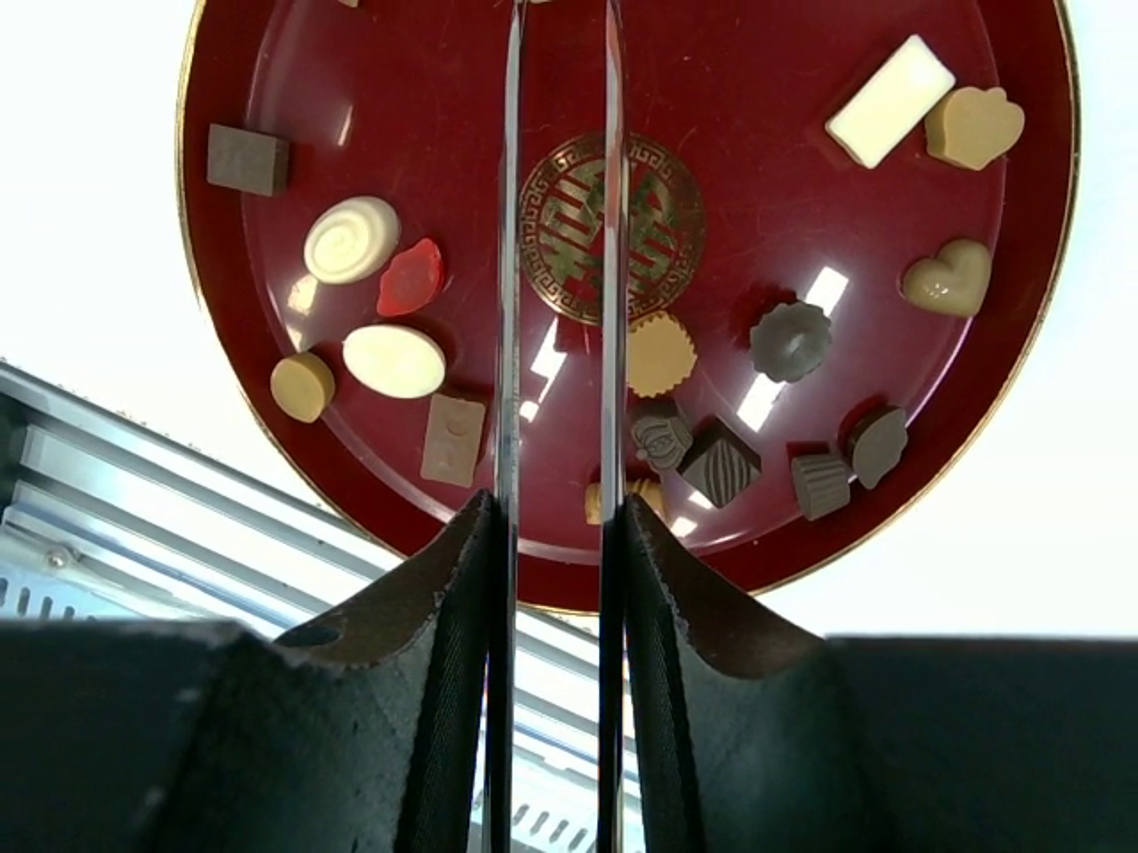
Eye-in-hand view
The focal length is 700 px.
Question: Would a 1 cm slot accommodate the chocolate seen at (721, 466) widthwise? (Y/N)
Answer: N

